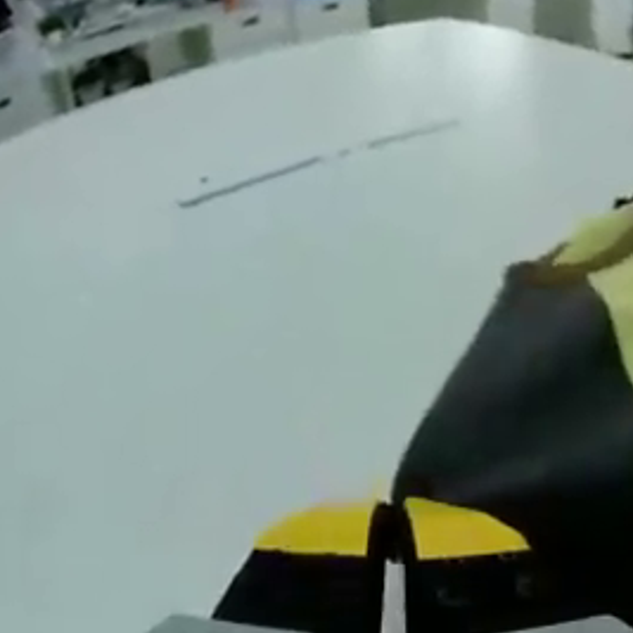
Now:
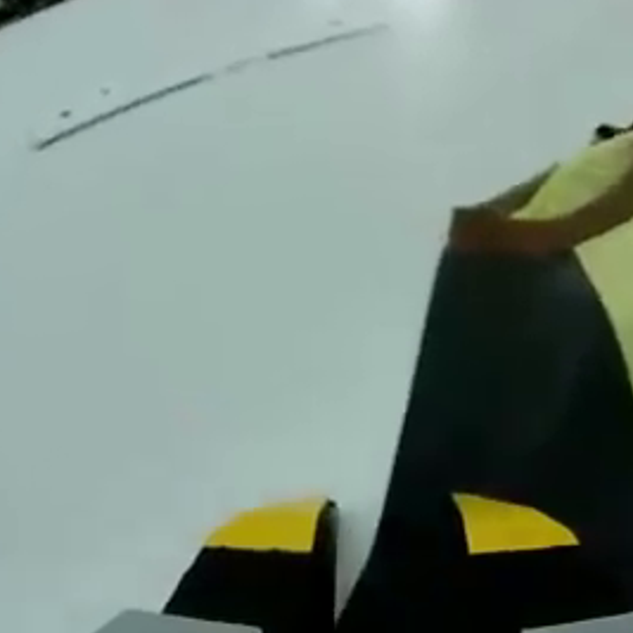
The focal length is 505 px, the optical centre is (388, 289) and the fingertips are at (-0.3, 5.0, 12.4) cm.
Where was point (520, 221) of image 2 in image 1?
[555, 266]
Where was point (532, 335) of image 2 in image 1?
[557, 341]
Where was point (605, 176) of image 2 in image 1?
[614, 232]
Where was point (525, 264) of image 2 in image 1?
[548, 291]
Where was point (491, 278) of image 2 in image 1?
[523, 305]
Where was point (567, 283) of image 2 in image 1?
[580, 299]
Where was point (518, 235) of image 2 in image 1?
[547, 274]
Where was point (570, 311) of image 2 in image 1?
[585, 326]
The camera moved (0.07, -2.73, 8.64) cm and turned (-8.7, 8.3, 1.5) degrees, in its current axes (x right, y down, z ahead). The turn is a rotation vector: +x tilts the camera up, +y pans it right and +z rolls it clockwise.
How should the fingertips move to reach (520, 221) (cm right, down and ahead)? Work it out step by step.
Match in image 1: (555, 266)
Lens distortion: too large to triangulate
Depth by eye ≈ 18.9 cm
Right of the camera ≈ 5.1 cm
Down from the camera ≈ -2.6 cm
From the fingertips = (right, down, depth) − fingertips = (5.1, -2.6, 18.9) − (-0.3, 5.0, 12.4) = (5.4, -7.6, 6.5) cm
Between the fingers? no
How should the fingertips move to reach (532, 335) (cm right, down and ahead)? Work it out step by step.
Match in image 1: (557, 341)
Lens distortion: small
With the camera's turn undone = (557, 341) rotated by (8.7, -8.3, -1.5) degrees = (479, 260)
Parallax in y = 260 − 335 = -75 px
Pixels from centre = 260 − 289 = -29 px
Depth = (focal length × move down − pixels from centre × move ahead) ÷ parallax = (505 × (-2.73) − (-29) × 8.64) ÷ (-75) = (-1378.65 − (-250.56)) ÷ (-75) = -1128.09 ÷ (-75) = 15.0 cm
Right of the camera = (x − centre x) × depth ÷ focal length = (532 − 388) × 15.0 ÷ 505 = 4.3 cm
Down from the camera = (y − centre y) × depth ÷ focal length = (335 − 289) × 15.0 ÷ 505 = 1.4 cm
From the fingertips = (right, down, depth) − fingertips = (4.3, 1.4, 15.0) − (-0.3, 5.0, 12.4) = (4.6, -3.6, 2.6) cm
Between the fingers? no
